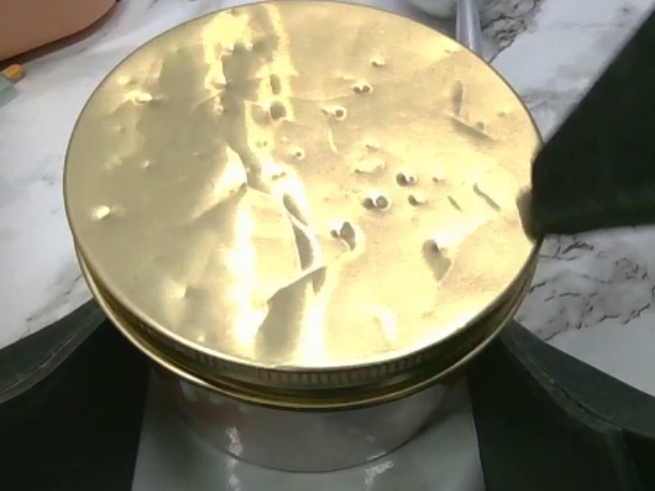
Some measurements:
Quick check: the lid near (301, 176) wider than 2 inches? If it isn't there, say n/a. yes
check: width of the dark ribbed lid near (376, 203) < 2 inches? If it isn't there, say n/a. n/a
